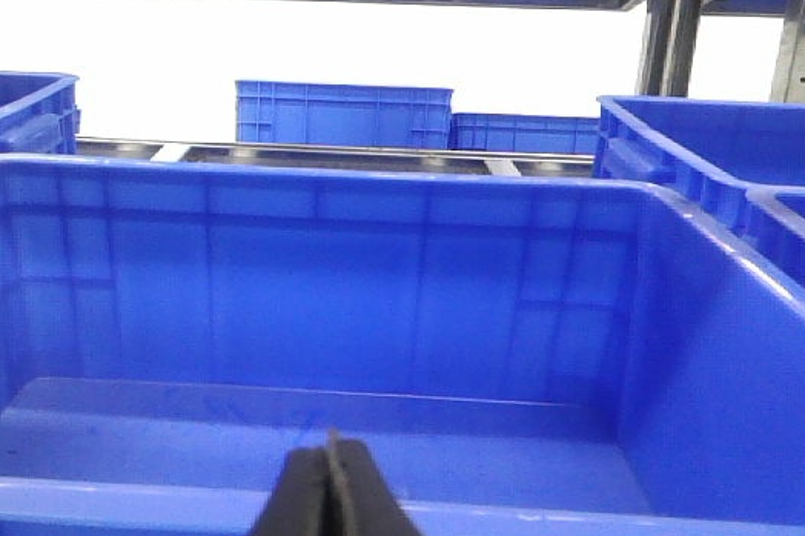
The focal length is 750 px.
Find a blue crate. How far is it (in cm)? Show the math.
Pixel: (275, 111)
Endpoints: (237, 111), (449, 119)
Size in pixels = sqrt((449 - 237)^2 + (119 - 111)^2) = 212 px
Physical size ≈ 42.0 cm
Depth = focal length * physical size / size in pixels = 750 * 42.0 / 212 = 148.6 cm
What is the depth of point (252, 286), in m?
0.501
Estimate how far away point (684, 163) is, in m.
0.549
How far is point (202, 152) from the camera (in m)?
1.153
